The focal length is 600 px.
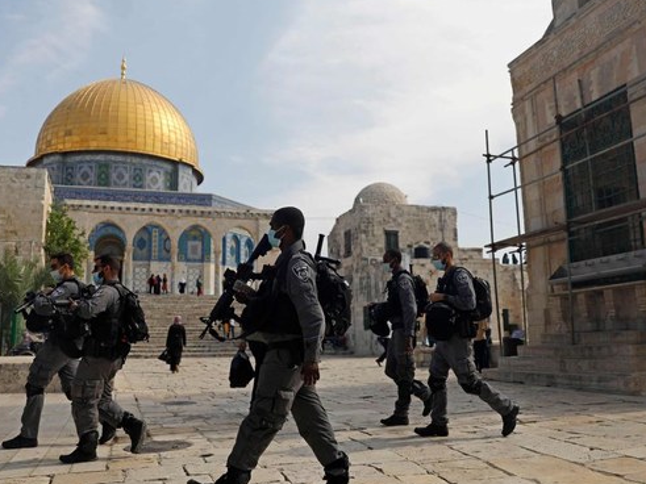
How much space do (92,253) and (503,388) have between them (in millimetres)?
28110

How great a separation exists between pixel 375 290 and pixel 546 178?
41.0ft

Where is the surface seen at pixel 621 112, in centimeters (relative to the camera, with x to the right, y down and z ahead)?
(494, -214, 992)

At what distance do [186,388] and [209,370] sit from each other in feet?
15.1

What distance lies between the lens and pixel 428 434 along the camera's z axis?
17.0 ft

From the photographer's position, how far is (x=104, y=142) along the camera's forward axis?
36.8 m

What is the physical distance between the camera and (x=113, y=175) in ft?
121

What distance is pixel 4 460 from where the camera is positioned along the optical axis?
4.57 m

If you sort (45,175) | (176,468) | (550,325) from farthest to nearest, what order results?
1. (45,175)
2. (550,325)
3. (176,468)

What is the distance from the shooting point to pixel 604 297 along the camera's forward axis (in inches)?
395

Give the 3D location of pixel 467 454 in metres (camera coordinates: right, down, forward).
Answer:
(1.07, 1.57, 4.45)

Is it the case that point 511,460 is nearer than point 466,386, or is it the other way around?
point 511,460

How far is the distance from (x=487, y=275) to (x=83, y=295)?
2439cm

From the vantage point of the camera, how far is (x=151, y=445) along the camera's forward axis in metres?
5.06

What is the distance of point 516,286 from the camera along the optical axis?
28.1 metres

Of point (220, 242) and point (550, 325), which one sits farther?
point (220, 242)

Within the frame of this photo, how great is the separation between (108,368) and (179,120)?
124 feet

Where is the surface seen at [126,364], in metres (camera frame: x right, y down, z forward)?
(-5.56, 3.49, 16.99)

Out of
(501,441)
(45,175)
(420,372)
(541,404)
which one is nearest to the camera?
(501,441)

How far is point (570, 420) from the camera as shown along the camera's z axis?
5.90 meters

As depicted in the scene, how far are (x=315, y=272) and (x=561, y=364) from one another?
23.4ft

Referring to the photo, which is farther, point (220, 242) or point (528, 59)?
point (220, 242)

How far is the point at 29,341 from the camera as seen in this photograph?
49.9ft
